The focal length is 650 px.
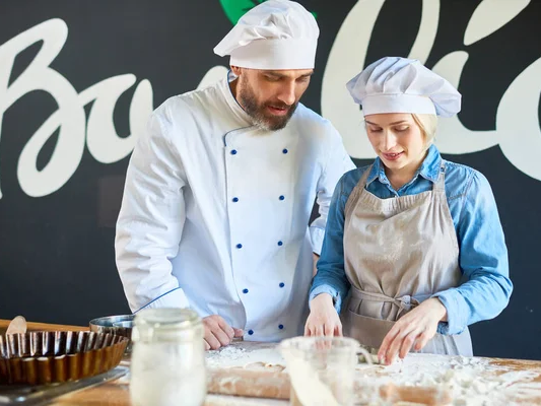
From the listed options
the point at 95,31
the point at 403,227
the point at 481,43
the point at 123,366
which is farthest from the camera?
the point at 95,31

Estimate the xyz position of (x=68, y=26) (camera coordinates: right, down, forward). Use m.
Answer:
(-1.10, -0.96, 3.58)

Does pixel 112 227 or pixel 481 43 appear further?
pixel 112 227

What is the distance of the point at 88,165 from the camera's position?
140 inches

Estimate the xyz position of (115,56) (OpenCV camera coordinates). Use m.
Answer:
(-0.83, -0.78, 3.51)

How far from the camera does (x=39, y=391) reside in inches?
49.8

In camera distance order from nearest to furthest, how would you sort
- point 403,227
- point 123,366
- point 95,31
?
1. point 123,366
2. point 403,227
3. point 95,31

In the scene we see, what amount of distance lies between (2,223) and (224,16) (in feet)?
5.67

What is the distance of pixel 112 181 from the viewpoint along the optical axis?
3.54m

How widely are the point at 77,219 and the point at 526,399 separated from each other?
2808 mm

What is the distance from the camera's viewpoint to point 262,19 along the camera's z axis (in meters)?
1.91

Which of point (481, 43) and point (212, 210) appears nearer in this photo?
point (212, 210)

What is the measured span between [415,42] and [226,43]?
4.33ft

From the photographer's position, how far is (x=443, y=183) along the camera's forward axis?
178 centimetres

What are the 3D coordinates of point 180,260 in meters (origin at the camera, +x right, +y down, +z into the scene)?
(-0.29, 0.18, 2.08)

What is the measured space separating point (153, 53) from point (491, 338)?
2.19m

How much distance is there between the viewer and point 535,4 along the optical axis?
283cm

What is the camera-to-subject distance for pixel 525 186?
287 centimetres

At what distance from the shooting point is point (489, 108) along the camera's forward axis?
9.50 feet

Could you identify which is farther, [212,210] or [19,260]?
[19,260]

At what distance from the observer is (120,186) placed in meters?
3.52

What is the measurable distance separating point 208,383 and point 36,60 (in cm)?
279

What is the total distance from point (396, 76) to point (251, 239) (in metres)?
0.66
